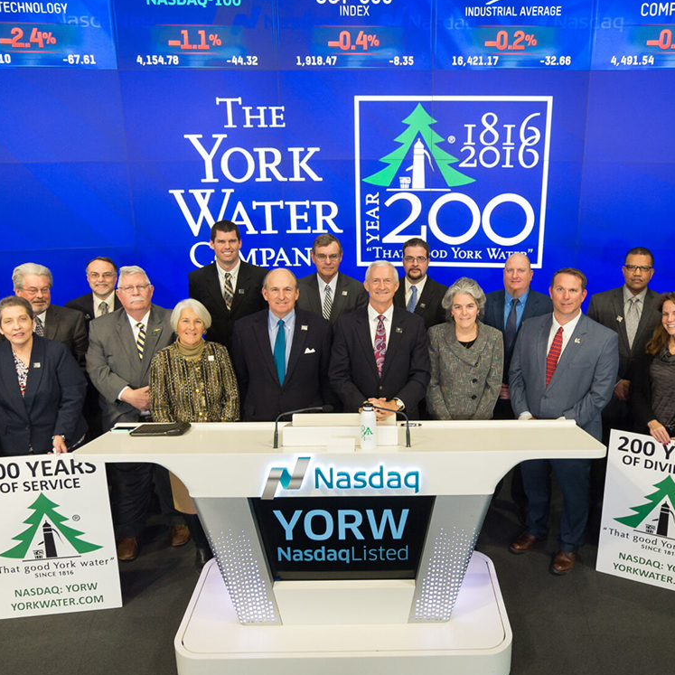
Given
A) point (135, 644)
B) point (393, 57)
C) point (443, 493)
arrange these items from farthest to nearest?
point (393, 57), point (135, 644), point (443, 493)

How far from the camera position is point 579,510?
3483 millimetres

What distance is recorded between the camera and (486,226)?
5.40 metres

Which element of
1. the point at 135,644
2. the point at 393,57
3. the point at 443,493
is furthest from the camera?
the point at 393,57

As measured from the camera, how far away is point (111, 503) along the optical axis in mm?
3935

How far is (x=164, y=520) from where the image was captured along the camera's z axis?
418 cm

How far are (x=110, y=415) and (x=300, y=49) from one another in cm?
324

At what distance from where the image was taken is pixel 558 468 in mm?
3460

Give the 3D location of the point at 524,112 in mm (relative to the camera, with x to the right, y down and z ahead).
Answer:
(1526, -1831, 5177)

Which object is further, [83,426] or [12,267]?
[12,267]

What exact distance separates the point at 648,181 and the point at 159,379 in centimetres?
424

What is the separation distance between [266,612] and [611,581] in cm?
191

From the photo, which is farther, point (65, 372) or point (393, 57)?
point (393, 57)

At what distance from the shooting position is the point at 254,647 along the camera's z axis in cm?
277

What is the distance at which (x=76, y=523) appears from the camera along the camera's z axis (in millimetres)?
3170

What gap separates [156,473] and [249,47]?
3364mm

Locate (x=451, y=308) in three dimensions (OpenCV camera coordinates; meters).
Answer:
(0.62, -0.16, 3.44)

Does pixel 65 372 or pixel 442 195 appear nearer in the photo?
pixel 65 372

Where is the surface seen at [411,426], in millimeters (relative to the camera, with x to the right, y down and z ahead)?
(328, 392, 2798)

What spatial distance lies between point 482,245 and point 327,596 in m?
3.53

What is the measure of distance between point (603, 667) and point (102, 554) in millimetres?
2462

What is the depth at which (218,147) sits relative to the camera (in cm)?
526

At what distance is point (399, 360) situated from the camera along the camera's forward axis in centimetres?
346
